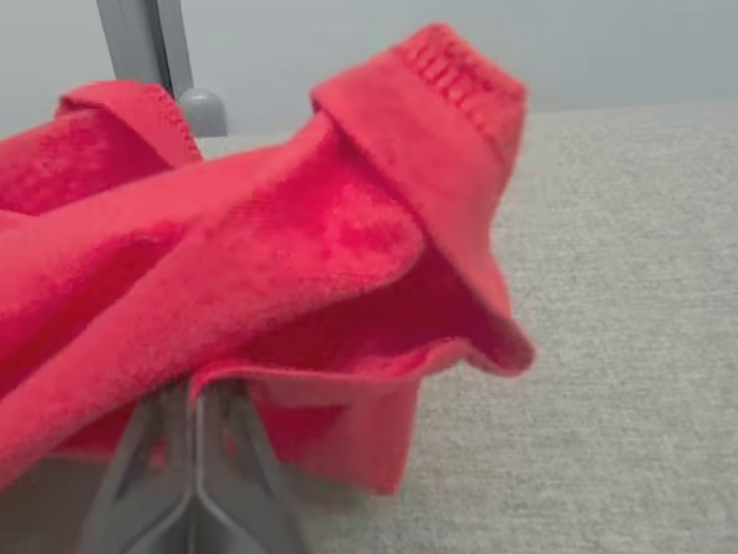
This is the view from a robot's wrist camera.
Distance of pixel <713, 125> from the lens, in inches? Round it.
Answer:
12 in or so.
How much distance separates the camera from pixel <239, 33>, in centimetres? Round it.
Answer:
Approximately 58 cm.
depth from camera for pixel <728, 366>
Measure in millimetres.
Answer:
The depth is 193 mm.
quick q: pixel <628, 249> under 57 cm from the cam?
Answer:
yes
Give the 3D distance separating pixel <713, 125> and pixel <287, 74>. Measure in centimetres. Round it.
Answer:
Straight line: 37 cm.
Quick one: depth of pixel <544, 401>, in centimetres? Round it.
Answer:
I'd say 18 cm.
